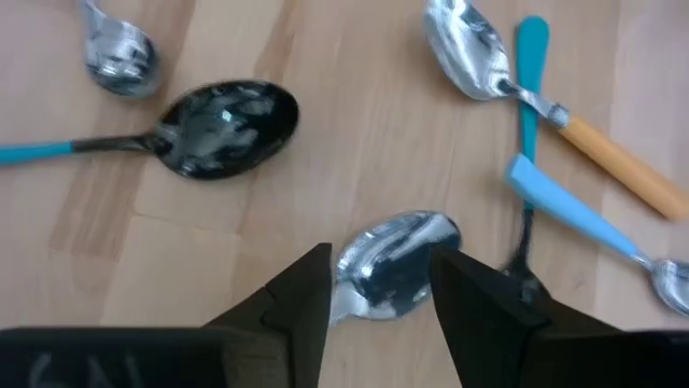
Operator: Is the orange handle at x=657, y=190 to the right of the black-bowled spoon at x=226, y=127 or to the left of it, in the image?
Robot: Right
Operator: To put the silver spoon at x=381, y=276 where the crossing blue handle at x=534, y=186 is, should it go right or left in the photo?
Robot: Right
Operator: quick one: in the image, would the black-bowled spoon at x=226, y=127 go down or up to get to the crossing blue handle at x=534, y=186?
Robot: Down
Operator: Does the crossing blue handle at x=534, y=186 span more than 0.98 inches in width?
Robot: No
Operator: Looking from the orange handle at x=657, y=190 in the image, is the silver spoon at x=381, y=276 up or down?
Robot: Down
